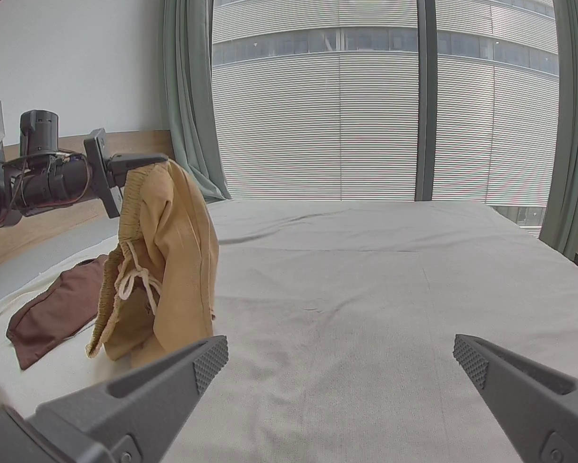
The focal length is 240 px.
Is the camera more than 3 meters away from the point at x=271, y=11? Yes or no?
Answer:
No.
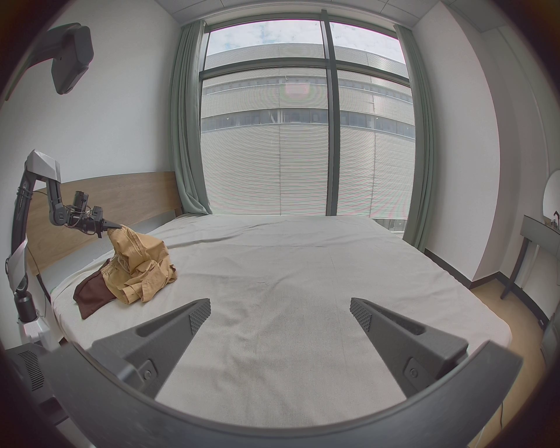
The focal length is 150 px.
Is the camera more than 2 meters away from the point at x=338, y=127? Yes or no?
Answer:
No.
